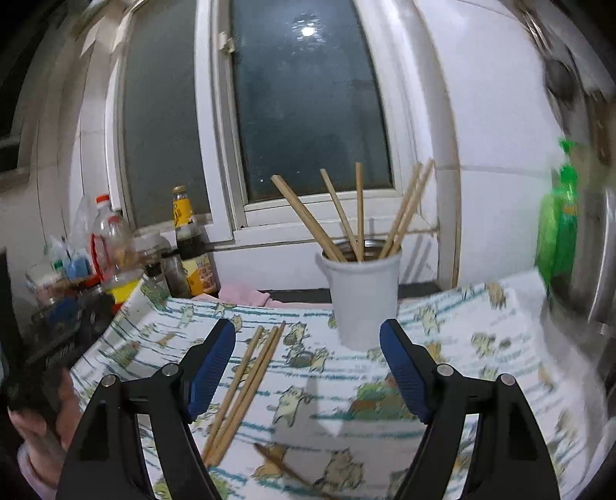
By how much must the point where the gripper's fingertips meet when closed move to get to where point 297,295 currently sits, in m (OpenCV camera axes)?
(-0.024, 0.034, 0.330)

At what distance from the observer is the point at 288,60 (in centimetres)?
42.1

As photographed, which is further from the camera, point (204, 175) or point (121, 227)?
point (204, 175)

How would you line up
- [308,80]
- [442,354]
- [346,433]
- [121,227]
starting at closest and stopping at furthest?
[346,433]
[442,354]
[121,227]
[308,80]

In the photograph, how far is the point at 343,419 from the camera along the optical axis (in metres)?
0.190

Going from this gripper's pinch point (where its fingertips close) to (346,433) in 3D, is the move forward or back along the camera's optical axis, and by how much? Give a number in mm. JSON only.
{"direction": "forward", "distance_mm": 45}

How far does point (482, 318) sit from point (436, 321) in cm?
6.8

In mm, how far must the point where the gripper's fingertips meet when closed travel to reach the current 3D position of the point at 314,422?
137

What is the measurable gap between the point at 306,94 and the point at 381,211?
0.324 meters

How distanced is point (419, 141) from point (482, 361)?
373 millimetres

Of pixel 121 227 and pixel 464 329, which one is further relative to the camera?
pixel 121 227

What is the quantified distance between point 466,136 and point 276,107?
41.8cm

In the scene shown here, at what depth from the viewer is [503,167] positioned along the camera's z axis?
9.87 inches

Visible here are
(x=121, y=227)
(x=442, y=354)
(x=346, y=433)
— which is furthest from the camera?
(x=121, y=227)

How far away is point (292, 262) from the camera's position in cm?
48.2

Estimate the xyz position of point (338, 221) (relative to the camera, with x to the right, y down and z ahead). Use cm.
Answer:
(5.7, -7.5, 45.7)

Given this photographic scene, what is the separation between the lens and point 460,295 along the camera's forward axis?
283 mm

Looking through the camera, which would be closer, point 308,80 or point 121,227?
point 121,227

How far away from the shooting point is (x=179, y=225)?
1.416ft

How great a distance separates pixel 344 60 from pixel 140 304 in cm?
67.8

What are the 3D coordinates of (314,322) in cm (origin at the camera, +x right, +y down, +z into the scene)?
(0.8, 9.6, 35.2)

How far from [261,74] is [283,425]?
67.5 cm

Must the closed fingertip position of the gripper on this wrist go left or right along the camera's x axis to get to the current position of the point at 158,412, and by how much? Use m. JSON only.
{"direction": "left", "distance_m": 0.045}

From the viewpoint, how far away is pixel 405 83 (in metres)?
0.332

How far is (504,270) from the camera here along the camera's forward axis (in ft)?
0.993

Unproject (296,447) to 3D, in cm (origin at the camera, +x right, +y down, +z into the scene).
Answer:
(-1.2, 17.2, 16.6)

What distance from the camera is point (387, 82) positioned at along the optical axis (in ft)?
1.218
